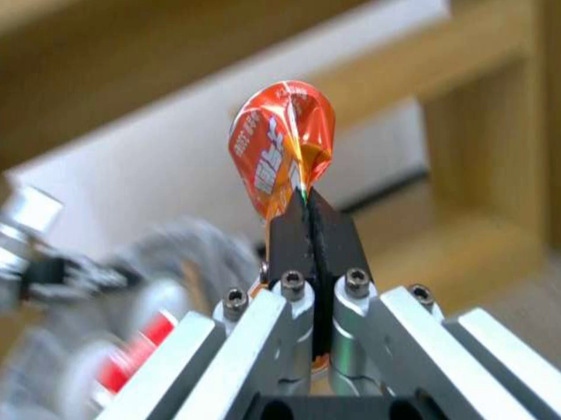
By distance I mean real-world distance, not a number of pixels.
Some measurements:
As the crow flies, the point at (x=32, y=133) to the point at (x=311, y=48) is 33.4 inches.
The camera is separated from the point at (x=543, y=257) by 23.7 inches.
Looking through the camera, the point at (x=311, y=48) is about 40.9 inches away.
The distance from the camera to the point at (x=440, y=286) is 23.3 inches.
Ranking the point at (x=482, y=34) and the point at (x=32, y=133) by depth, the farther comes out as the point at (x=32, y=133).
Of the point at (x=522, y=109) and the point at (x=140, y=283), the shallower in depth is the point at (x=140, y=283).
